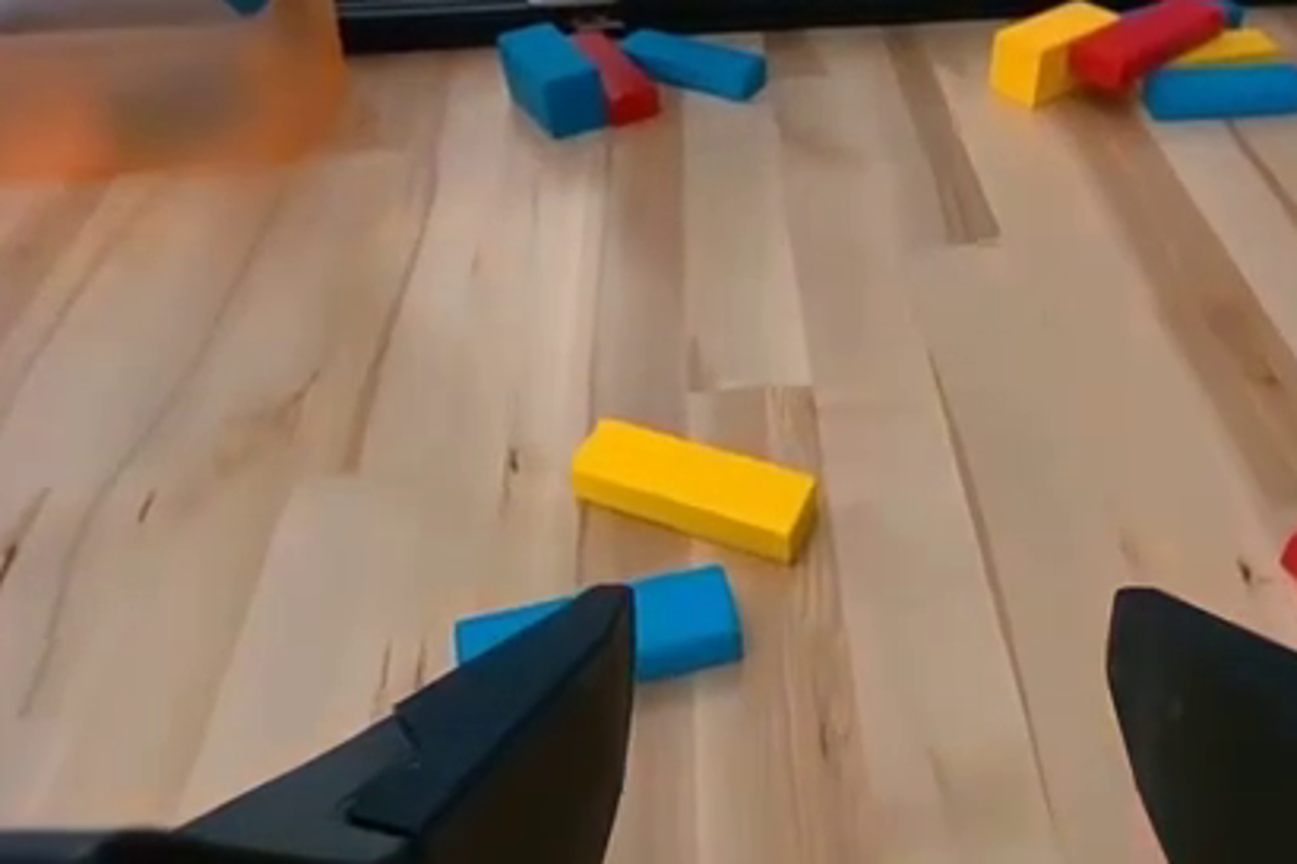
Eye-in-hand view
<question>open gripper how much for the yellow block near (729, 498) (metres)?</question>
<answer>0.028 metres</answer>
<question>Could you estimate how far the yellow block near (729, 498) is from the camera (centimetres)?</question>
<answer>30.8 centimetres</answer>
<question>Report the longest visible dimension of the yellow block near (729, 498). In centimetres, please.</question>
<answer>7.7 centimetres</answer>
